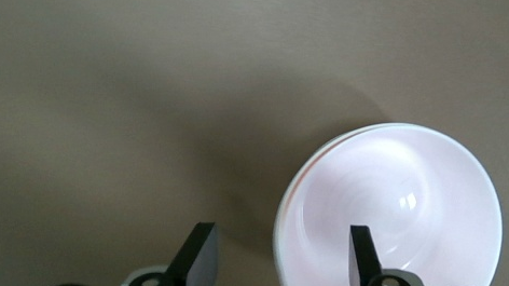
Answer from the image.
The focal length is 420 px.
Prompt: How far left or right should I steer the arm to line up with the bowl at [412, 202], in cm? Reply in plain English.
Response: The TCP must translate sideways to align with the bowl at [412, 202], by 7.2 centimetres right.

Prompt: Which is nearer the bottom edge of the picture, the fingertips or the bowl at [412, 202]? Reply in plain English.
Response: The fingertips are nearer the bottom of the picture than the bowl at [412, 202].

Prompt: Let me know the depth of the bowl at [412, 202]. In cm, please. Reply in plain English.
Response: Measured from the camera, the bowl at [412, 202] is 24.9 centimetres away.

